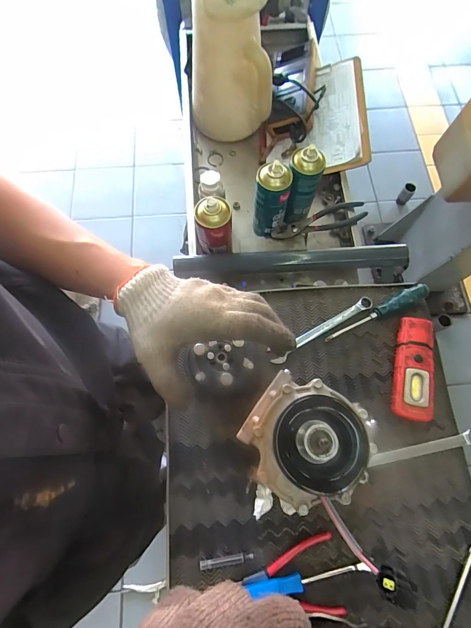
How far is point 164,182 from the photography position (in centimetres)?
165.5

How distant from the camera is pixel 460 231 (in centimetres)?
108.9

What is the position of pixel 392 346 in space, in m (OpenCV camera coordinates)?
(0.261, 0.053, 0.544)

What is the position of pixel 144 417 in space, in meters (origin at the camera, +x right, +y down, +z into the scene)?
(-0.122, 0.138, 0.438)

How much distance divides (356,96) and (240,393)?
0.701 m

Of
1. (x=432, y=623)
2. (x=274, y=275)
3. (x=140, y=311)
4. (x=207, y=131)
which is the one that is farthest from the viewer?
(x=207, y=131)

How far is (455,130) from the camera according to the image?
819 mm

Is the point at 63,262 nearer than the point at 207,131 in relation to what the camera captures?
Yes

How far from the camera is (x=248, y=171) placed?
765 mm

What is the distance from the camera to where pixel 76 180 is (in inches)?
63.82

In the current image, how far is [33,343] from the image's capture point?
0.676 feet

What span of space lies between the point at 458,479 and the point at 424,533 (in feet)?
0.301

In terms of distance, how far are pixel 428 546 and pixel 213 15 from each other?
88.9 centimetres

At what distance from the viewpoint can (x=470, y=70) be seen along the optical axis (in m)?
1.956

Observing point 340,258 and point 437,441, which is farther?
point 340,258

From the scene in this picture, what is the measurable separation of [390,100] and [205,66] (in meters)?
1.645

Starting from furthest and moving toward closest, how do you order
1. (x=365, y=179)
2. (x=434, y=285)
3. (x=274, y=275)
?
(x=365, y=179), (x=434, y=285), (x=274, y=275)

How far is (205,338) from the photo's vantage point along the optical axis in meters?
0.306

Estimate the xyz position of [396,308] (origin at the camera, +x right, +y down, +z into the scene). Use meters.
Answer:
(0.268, -0.010, 0.544)

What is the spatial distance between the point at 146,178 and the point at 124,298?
1578mm

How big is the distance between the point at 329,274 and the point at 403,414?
306mm

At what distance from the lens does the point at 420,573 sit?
17.74 inches

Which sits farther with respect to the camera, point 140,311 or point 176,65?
point 176,65
